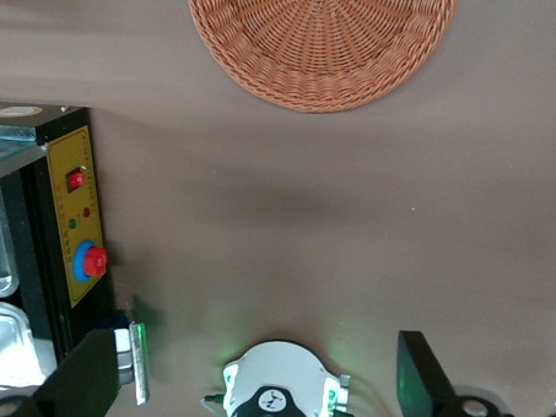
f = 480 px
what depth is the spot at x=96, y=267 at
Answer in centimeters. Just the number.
67.0

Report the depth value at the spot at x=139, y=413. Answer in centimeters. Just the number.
87.6

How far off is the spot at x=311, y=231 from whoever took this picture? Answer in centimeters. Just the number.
67.4

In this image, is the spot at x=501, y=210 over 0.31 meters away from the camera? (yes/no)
Yes.

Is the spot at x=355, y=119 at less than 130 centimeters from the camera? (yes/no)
Yes.

